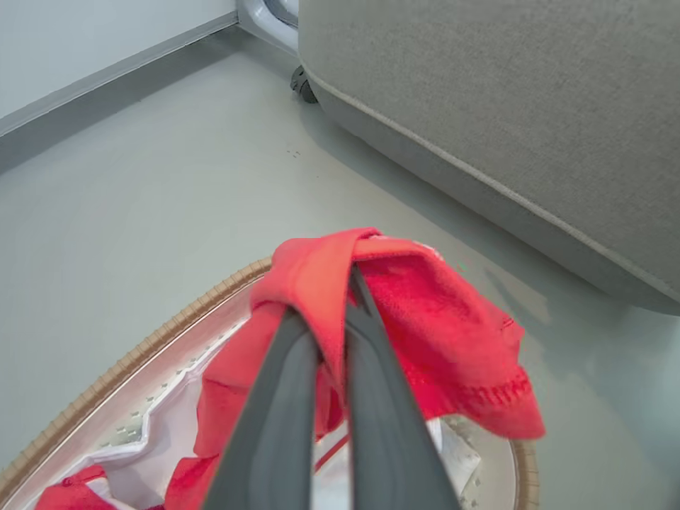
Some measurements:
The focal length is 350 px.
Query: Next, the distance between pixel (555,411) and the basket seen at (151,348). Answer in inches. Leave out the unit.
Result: 17.0
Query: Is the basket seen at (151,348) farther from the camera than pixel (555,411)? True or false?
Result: False.
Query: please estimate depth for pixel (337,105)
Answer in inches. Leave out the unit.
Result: 18.7
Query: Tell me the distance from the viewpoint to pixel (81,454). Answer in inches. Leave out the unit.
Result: 8.6
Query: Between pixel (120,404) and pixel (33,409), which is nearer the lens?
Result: pixel (120,404)
